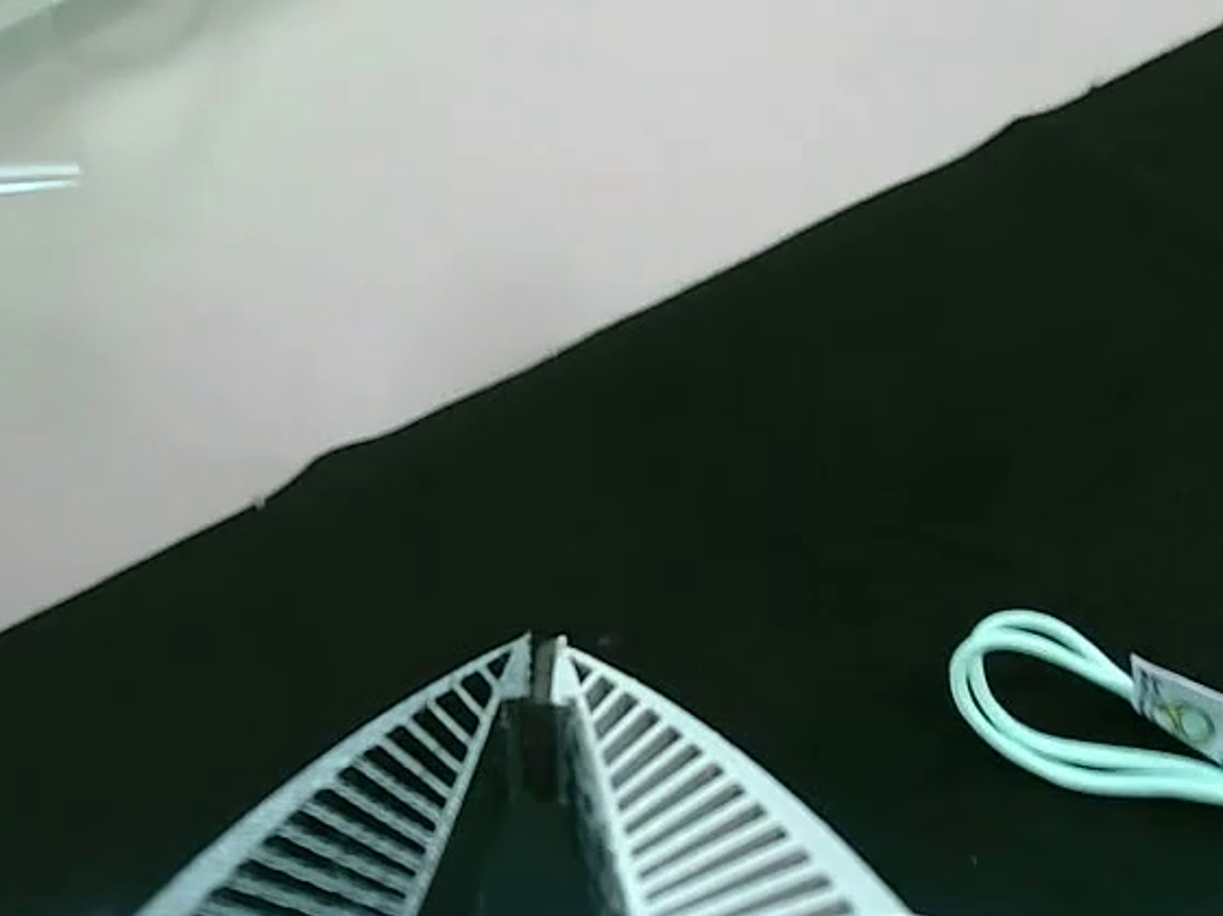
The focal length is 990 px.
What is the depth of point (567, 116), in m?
0.479
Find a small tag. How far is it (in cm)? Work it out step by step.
Position in the image: (1184, 709)
Endpoints: (1169, 731), (1191, 681)
Apparent size = sqrt((1191 - 1169)**2 + (731 - 681)**2) = 55 px
Actual size ~ 1.6 cm
Depth = focal length * actual size / apparent size = 990 * 1.6 / 55 = 28.8 cm
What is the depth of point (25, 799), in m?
0.378
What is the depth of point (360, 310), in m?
0.503
